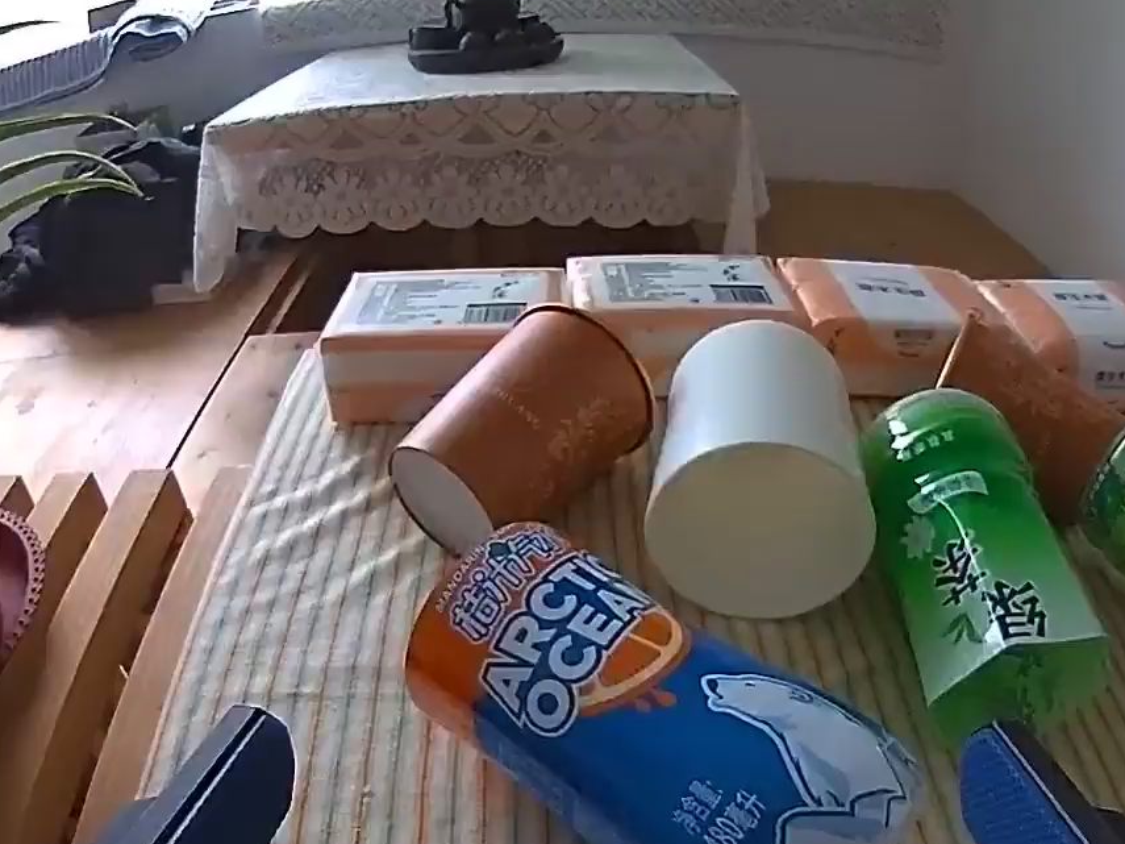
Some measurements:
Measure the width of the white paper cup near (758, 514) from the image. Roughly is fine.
7 cm
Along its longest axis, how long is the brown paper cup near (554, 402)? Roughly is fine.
10 cm
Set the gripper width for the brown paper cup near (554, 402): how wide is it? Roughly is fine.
6 cm
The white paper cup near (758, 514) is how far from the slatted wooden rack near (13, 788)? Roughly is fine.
29 cm
